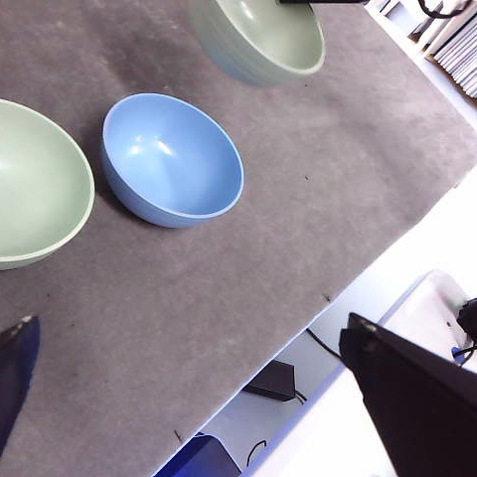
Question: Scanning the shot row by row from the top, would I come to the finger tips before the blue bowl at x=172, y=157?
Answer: No.

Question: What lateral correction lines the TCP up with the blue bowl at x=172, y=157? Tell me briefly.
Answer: Close to 0.021 metres to the left.

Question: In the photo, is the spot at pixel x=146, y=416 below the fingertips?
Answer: Yes.

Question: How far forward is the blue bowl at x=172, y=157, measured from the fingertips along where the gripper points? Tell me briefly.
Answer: Estimated 0.345 metres.

